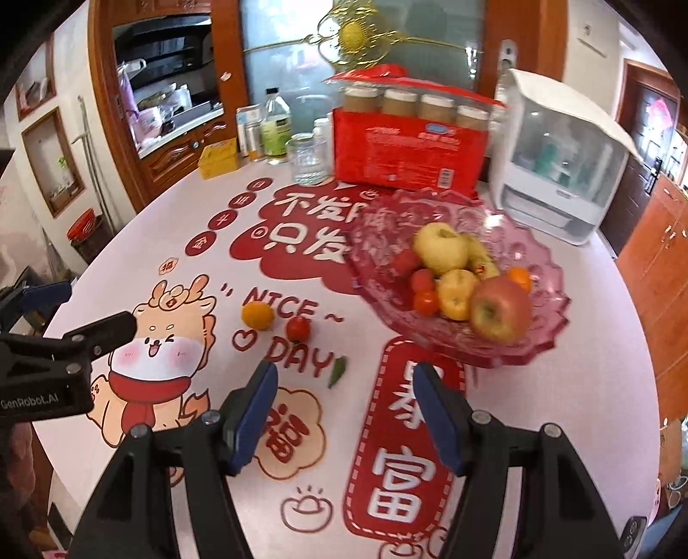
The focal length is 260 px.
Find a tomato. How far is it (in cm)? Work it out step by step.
Position in the image: (297, 329)
Endpoints: (298, 315), (298, 342)
Span in the image = 342 - 315 = 27 px
Real span ≈ 2.8 cm
Distance = focal length × real span / span in the image = 260 × 2.8 / 27 = 27.0 cm
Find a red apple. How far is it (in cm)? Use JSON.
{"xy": [500, 305], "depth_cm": 19.9}
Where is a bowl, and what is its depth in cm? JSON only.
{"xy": [385, 228], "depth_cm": 32.4}
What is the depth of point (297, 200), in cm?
45.1
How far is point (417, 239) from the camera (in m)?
0.304
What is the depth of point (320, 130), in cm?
50.6
